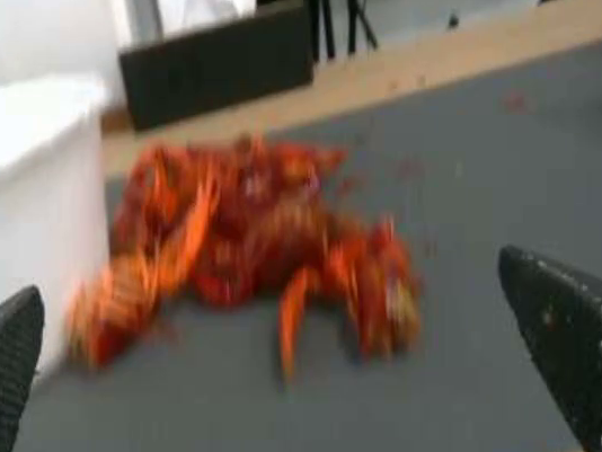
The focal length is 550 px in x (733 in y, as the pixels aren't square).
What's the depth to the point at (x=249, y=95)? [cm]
About 67.0 centimeters
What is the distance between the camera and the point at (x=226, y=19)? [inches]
About 25.5 inches
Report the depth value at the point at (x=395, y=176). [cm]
About 39.6 centimeters
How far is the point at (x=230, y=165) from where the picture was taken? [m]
About 0.382 meters
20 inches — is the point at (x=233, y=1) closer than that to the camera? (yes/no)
No
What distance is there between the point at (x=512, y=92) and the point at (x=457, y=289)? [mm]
About 282 millimeters
